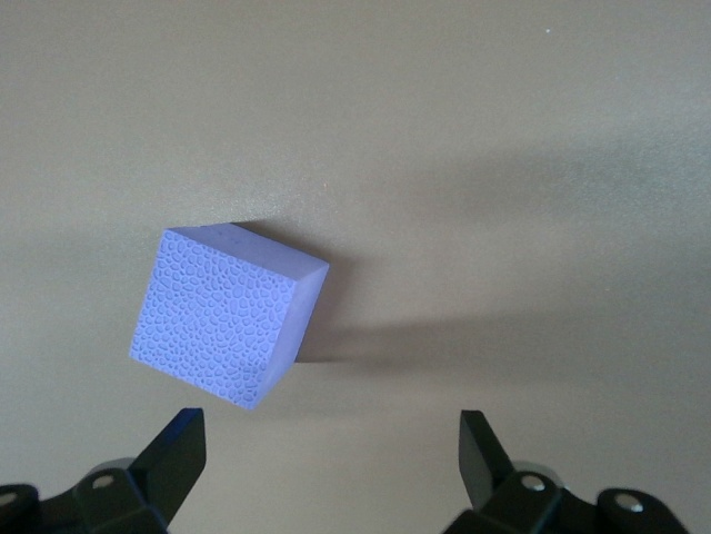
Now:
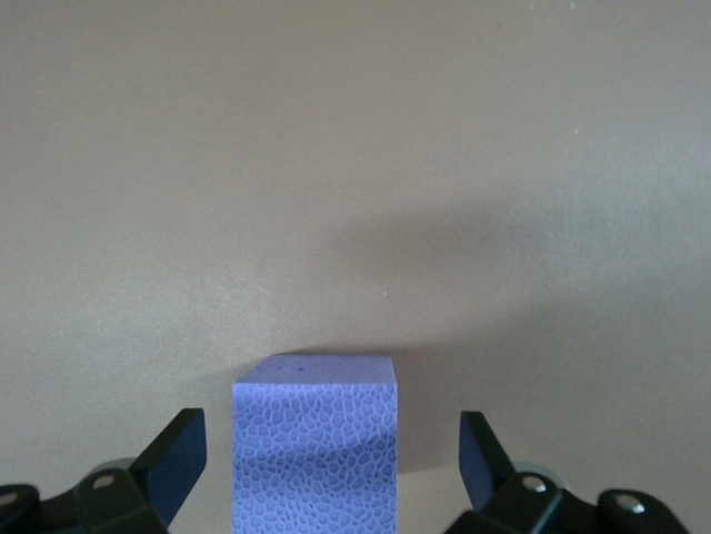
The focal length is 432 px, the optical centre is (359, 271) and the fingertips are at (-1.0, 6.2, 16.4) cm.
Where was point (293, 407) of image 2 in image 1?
[205, 267]
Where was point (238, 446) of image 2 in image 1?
[153, 281]
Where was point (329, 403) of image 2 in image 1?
[235, 275]
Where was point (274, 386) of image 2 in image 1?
[196, 244]
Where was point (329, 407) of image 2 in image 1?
[234, 278]
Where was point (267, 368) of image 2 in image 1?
[210, 230]
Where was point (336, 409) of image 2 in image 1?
[239, 282]
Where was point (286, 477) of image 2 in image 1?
[183, 320]
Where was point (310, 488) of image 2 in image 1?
[200, 337]
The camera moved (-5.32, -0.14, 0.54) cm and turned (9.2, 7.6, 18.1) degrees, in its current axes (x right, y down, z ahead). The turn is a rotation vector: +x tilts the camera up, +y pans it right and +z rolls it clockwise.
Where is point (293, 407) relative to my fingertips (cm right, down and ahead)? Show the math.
Same point in image 1: (205, 267)
Lens distortion: small
Without the rotation = (205, 267) rotated by (-9.2, -7.6, -18.1) degrees = (152, 399)
Parallax in x = 152 - 293 = -141 px
Pixels from centre = 152 - 359 = -207 px
Depth = (focal length * move right - pixels from centre * move ahead) / parallax = (432 * (-5.32) - (-207) * 0.54) / (-141) = (-2298.24 - (-111.78)) / (-141) = -2186.46 / (-141) = 15.5 cm
Right of the camera = (x - centre x) * depth / focal length = (293 - 359) * 15.5 / 432 = -2.4 cm
Down from the camera = (y - centre y) * depth / focal length = (407 - 271) * 15.5 / 432 = 4.9 cm
Offset = (right, down, depth) - fingertips = (-2.4, 4.9, 15.5) - (-1.0, 6.2, 16.4) = (-1.4, -1.3, -0.9) cm
If I closed now, would that point be between the fingertips? maybe
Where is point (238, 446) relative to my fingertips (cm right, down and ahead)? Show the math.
Same point in image 1: (153, 281)
Lens distortion: small
Without the rotation = (153, 281) rotated by (-9.2, -7.6, -18.1) degrees = (97, 434)
Parallax in x = 97 - 238 = -141 px
Pixels from centre = 97 - 359 = -262 px
Depth = (focal length * move right - pixels from centre * move ahead) / parallax = (432 * (-5.32) - (-262) * 0.54) / (-141) = (-2298.24 - (-141.48)) / (-141) = -2156.76 / (-141) = 15.3 cm
Right of the camera = (x - centre x) * depth / focal length = (238 - 359) * 15.3 / 432 = -4.3 cm
Down from the camera = (y - centre y) * depth / focal length = (446 - 271) * 15.3 / 432 = 6.2 cm
Offset = (right, down, depth) - fingertips = (-4.3, 6.2, 15.3) - (-1.0, 6.2, 16.4) = (-3.3, 0.0, -1.1) cm
If I closed now, would that point be between the fingertips? maybe
